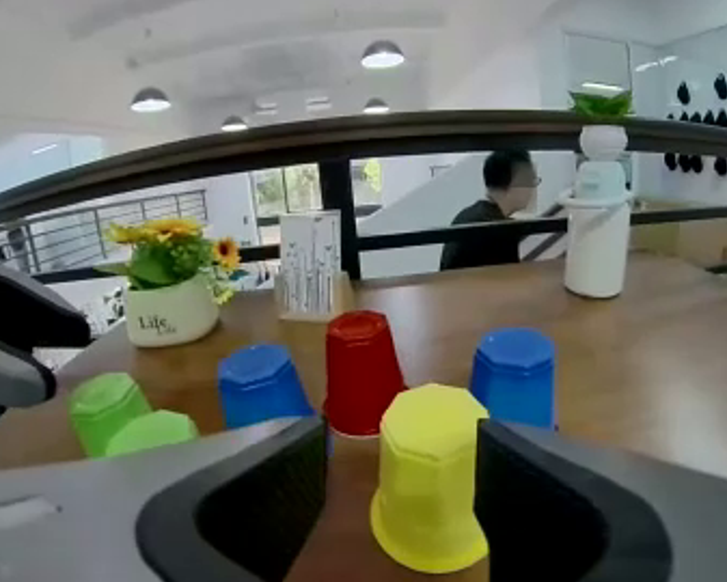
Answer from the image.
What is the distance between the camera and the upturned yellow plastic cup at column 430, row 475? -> I'd say 12.3 cm.
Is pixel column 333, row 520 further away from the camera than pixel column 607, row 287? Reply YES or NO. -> NO
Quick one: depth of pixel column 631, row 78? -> 243.6 cm.
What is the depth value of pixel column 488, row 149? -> 55.2 cm, roughly.
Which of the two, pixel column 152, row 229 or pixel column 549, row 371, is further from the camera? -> It would be pixel column 152, row 229.
